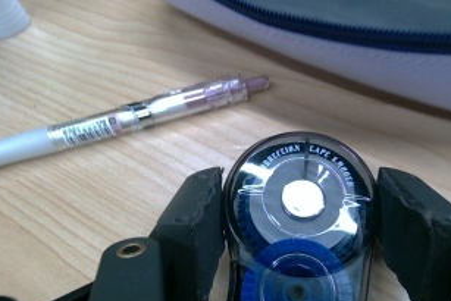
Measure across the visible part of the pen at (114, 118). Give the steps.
True size ~ 1.1 cm
Edge pixels: (112, 110), (119, 134)
Size in pixels = sqrt((119 - 112)**2 + (134 - 110)**2) = 25 px
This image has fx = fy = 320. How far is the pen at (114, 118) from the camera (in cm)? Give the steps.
Distance from the camera = focal length * true size / size in pixels = 320 * 1.1 / 25 = 14.1 cm
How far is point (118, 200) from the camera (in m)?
0.126
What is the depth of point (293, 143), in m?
0.092
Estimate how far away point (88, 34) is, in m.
0.185
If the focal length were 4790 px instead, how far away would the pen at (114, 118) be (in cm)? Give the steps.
Distance from the camera = focal length * true size / size in pixels = 4790 * 1.1 / 25 = 210.8 cm
